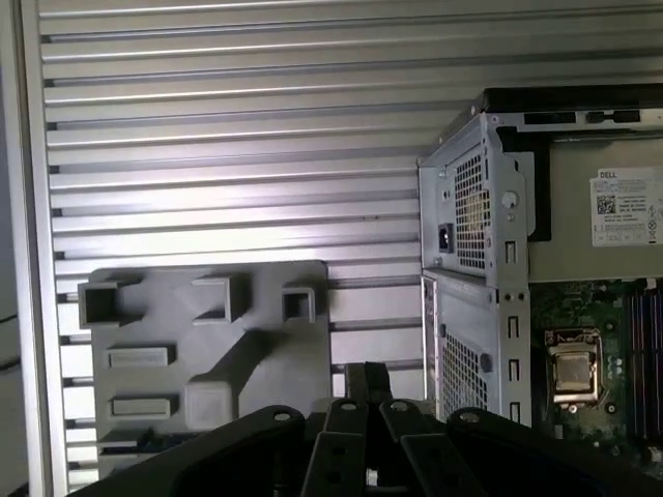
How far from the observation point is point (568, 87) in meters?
0.208

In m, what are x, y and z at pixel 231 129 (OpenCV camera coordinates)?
(-0.092, -0.112, 0.372)

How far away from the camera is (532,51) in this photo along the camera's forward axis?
36.8cm

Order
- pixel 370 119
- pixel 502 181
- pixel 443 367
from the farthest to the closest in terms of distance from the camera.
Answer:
pixel 370 119 → pixel 443 367 → pixel 502 181

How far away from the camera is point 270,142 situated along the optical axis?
1.221ft

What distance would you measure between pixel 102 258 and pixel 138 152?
0.104 meters

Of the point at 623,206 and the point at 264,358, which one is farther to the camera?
the point at 264,358

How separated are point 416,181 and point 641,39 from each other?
24.0 cm

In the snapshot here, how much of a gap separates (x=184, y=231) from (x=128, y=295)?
77mm

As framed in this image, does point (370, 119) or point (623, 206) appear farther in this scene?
point (370, 119)

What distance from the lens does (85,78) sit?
374 mm

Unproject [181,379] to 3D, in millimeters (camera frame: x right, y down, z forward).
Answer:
(-137, 115, 371)

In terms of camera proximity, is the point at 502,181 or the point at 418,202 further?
the point at 418,202

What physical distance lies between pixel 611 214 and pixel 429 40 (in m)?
0.235

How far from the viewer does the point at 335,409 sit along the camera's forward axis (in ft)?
0.369

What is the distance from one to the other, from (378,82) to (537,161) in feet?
0.669

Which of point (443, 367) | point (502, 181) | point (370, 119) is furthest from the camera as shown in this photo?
point (370, 119)

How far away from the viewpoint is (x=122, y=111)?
373 mm

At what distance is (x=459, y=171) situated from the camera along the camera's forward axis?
0.296m

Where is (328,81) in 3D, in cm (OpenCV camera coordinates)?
(-0.3, -15.6, 37.0)

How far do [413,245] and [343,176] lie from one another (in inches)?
3.55

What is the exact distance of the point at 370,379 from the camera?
0.147m

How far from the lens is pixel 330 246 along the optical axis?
0.375 metres
